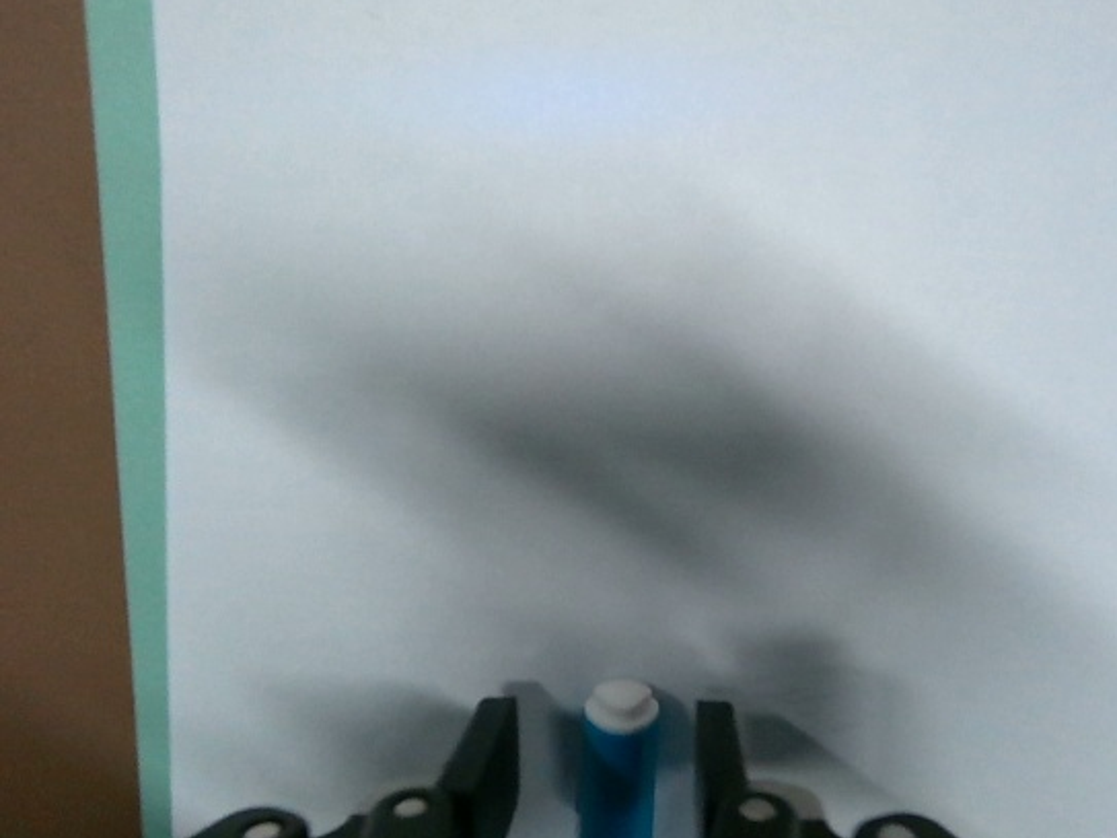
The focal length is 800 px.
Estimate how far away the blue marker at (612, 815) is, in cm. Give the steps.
Real size ≈ 1.5 cm
Endpoints: (581, 814), (653, 818)
Apparent size = √((653 - 581)² + (818 - 814)²) = 72 px
Distance = focal length × real size / apparent size = 800 × 1.5 / 72 = 16.7 cm
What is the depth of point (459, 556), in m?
0.165
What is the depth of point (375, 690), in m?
0.171
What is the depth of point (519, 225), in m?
0.152
